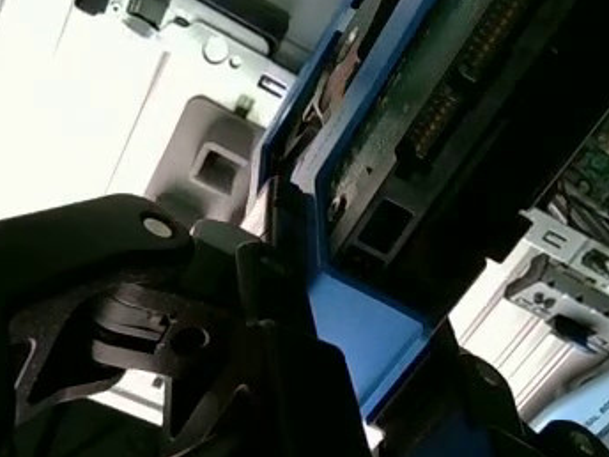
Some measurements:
Measured from the camera, pixel x=406, y=176 is five inches away.
From the lens, pixel x=176, y=379 is about five inches away.
Of the two, pixel x=397, y=351 and pixel x=232, y=18, the farther is pixel x=232, y=18.
The camera sees pixel x=48, y=105 at a depth of nineteen inches.
Between pixel x=23, y=378 and pixel x=574, y=369, the nearer to the camera turns out to be pixel x=23, y=378.
Measured point to point, pixel x=397, y=351 and pixel x=574, y=369 are twenty inches apart.
